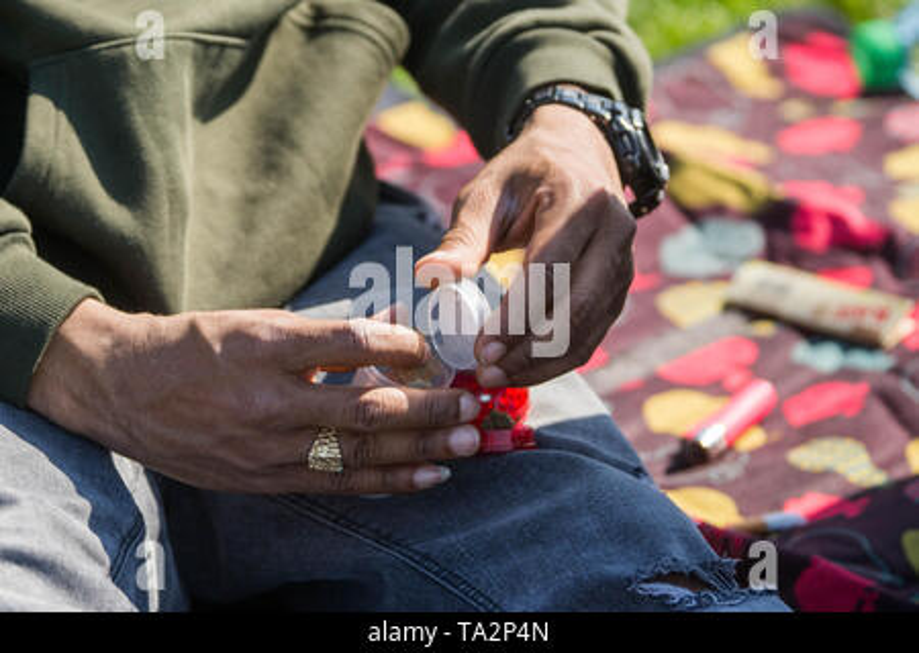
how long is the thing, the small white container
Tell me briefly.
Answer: That's around 53 mm.
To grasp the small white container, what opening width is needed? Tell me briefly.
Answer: Approximately 37 mm.
